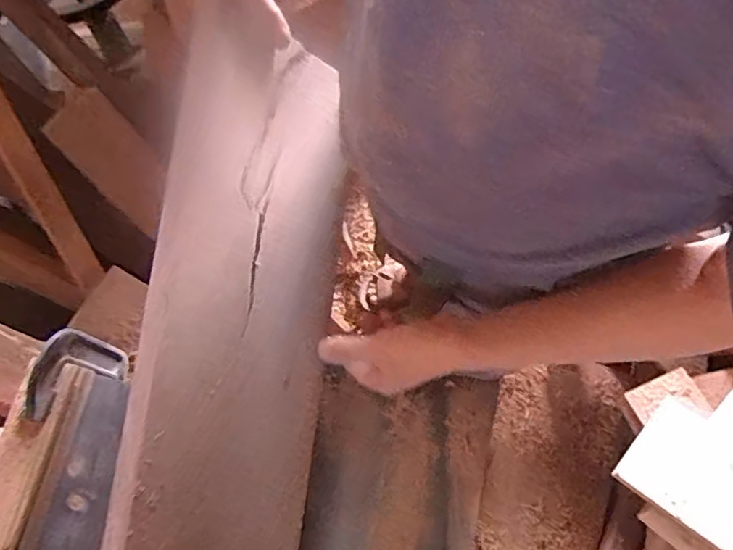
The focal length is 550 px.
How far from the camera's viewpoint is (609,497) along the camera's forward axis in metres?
1.104

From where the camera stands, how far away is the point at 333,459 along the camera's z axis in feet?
1.859

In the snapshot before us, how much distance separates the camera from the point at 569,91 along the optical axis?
0.782 ft

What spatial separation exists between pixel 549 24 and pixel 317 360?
381mm

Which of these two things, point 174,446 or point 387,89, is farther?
point 174,446

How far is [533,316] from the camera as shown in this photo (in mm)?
431

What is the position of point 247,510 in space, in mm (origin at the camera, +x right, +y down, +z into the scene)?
(-105, 211, 480)

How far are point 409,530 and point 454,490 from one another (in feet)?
0.203

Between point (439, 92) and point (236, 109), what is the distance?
0.271 m

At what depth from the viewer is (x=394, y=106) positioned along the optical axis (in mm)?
363

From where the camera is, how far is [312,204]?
55.4 centimetres

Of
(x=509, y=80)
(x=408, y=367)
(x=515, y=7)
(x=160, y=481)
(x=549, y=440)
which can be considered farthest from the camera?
(x=549, y=440)

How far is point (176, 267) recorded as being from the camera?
471mm

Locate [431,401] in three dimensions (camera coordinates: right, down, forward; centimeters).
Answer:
(7.2, 13.9, 59.0)

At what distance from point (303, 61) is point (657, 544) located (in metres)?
0.996

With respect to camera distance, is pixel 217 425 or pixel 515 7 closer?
pixel 515 7

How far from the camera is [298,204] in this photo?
1.789ft

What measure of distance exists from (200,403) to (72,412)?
217mm

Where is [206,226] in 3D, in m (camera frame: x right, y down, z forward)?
(-0.135, -0.039, 0.489)

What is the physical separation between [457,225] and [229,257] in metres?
0.210

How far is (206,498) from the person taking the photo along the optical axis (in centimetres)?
45.8

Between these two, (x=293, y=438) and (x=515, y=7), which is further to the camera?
(x=293, y=438)

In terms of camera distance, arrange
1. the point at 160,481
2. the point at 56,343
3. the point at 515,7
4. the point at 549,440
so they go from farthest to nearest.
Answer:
the point at 549,440, the point at 56,343, the point at 160,481, the point at 515,7
